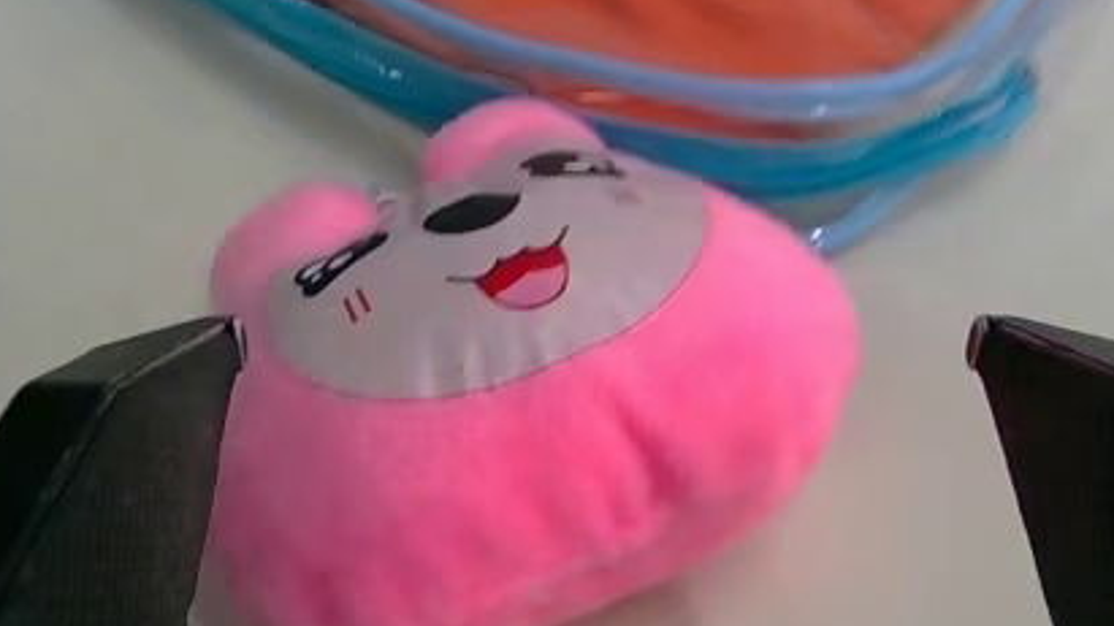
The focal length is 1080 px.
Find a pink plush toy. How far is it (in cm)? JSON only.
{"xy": [538, 375], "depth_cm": 13.7}
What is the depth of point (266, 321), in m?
0.158
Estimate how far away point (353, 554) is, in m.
0.133
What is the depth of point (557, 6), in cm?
25.0
